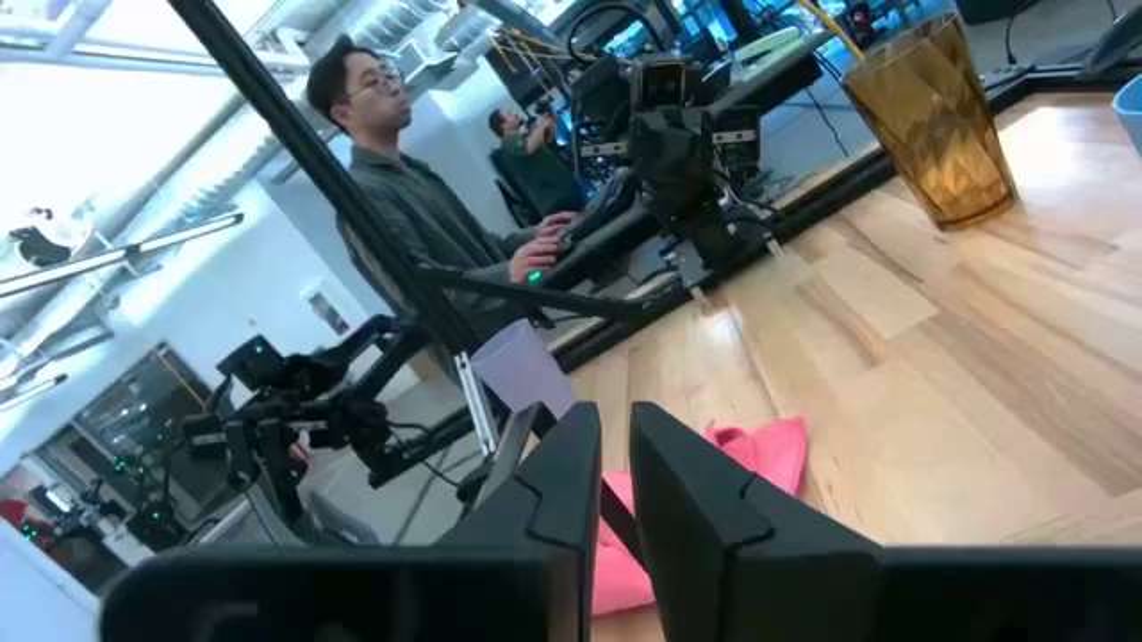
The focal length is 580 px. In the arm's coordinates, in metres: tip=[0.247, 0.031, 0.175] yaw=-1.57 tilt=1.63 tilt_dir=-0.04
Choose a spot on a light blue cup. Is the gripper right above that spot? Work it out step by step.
Light blue cup: pixel (1132, 115)
Going straight down, the gripper lands: below the picture
Gap right in the picture: about 0.315 m
Gap up in the picture: about 0.272 m
Picture right, in the arm's axes = (cos(yaw), sin(yaw)) = (cos(-1.57), sin(-1.57)) = (0.001, -1.000)
Picture up, in the arm's axes = (-sin(yaw), cos(yaw)) = (1.000, 0.001)
Move = gap right * picture right + gap up * picture up = 0.315 * (0.001, -1.000) + 0.272 * (1.000, 0.001) = (0.272, -0.315) m
New position = tip + move = (0.247, 0.031) + (0.272, -0.315) = (0.519, -0.284) m
Length of the move = sqrt(0.272^2 + (-0.315)^2) = 0.416 m
Lined up (within 0.02 m)? 0.416 >= 0.02, so no
